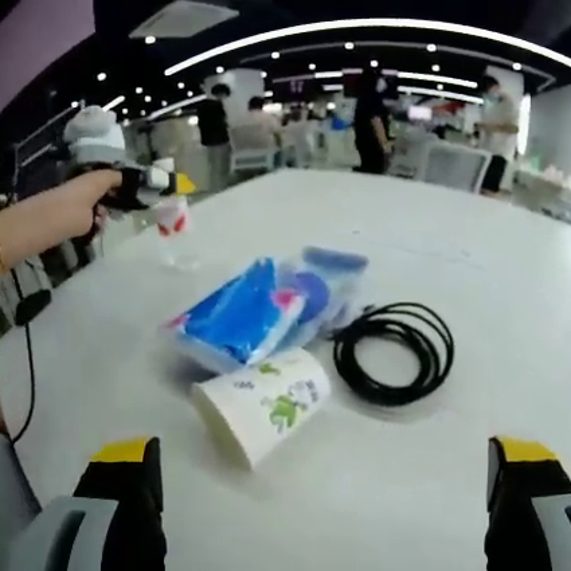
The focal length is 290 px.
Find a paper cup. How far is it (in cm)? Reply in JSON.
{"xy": [262, 401], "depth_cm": 16.2}
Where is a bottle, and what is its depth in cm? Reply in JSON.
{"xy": [171, 222], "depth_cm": 34.6}
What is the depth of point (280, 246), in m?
0.452
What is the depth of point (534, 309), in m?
0.315
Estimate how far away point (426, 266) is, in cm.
39.8
